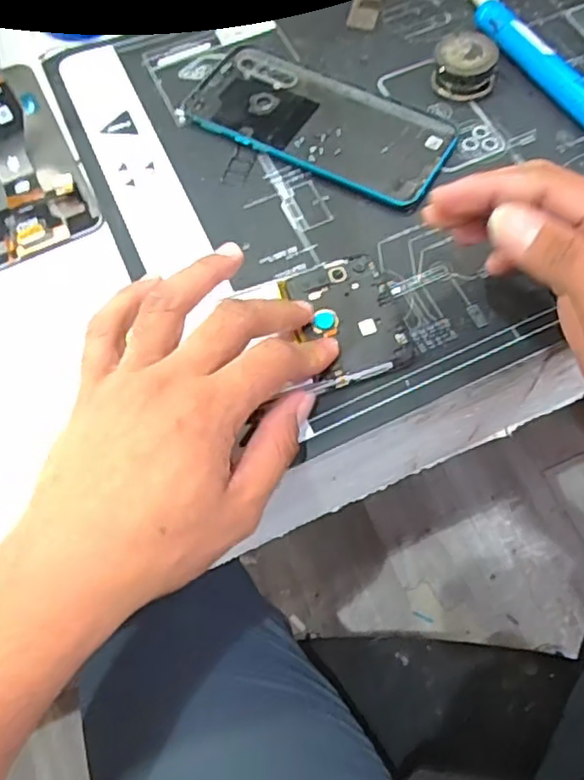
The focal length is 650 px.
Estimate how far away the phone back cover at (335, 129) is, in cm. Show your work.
Edges: (207, 78), (439, 173)
Actual size ~ 15.8 cm
Size in the image = sqrt((439 - 207)**2 + (173 - 78)**2) = 251 px
Depth = focal length * actual size / size in the image = 650 * 15.8 / 251 = 40.9 cm
